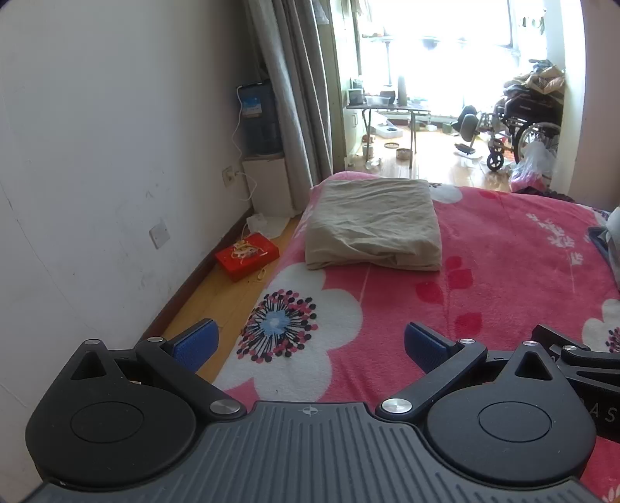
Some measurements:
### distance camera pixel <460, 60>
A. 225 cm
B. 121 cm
A

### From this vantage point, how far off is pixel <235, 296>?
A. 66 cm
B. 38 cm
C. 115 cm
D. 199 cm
C

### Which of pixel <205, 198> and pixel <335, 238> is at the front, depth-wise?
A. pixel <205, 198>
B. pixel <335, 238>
B

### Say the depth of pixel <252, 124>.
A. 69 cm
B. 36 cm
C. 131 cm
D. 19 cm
C

